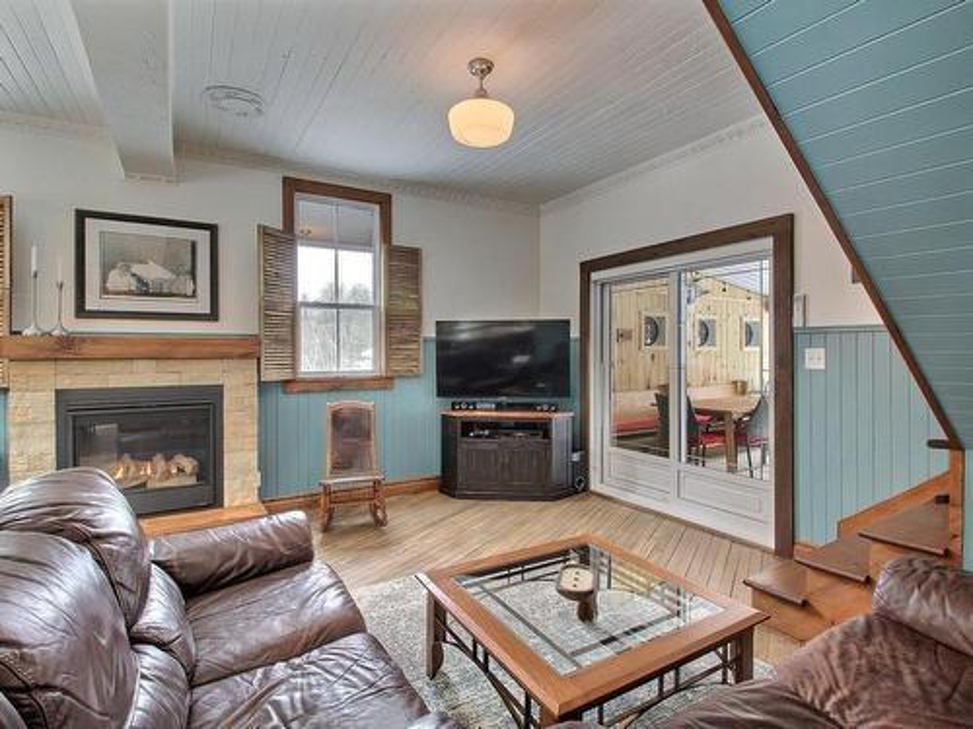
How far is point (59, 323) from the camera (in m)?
3.256
